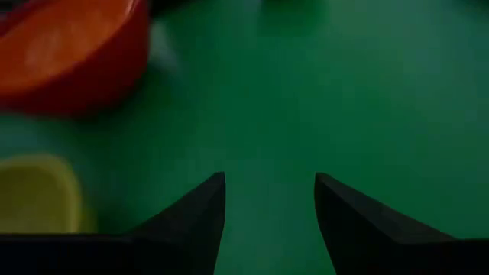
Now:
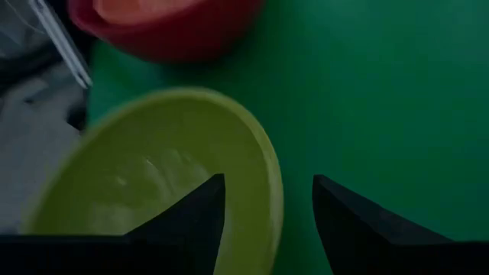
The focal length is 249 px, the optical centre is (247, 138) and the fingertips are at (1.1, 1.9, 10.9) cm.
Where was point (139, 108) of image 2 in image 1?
[6, 170]
